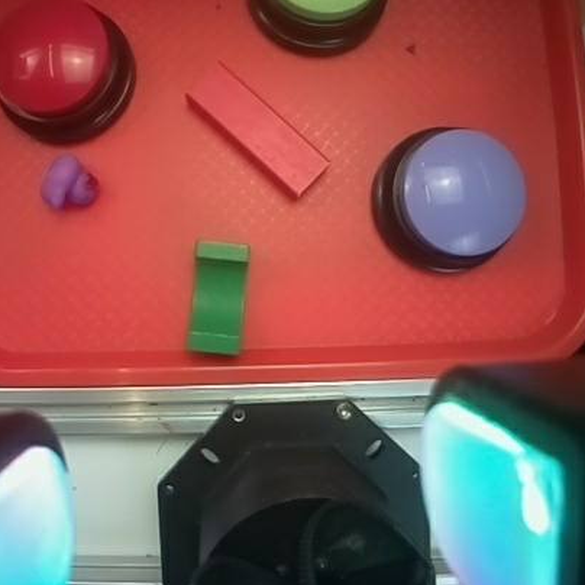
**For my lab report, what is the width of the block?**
30 millimetres.

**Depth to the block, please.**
274 millimetres.

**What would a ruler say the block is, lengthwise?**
61 millimetres.

